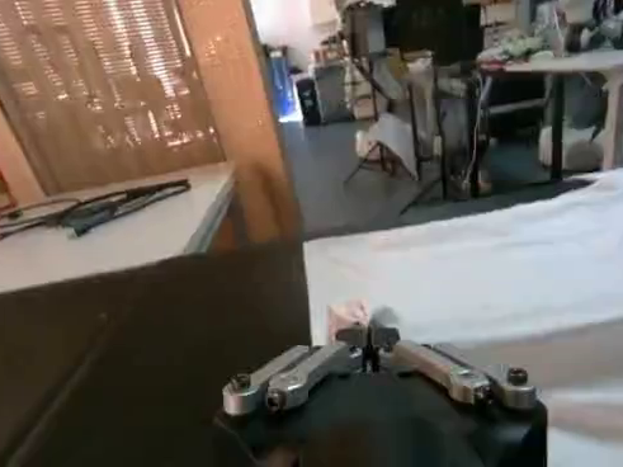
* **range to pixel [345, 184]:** 3367 mm.
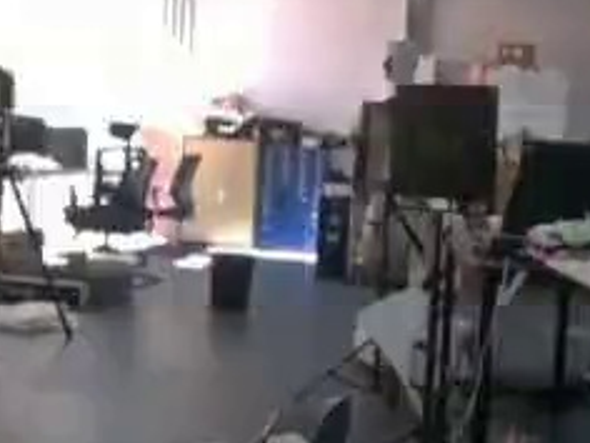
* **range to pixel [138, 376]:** 3821 mm.
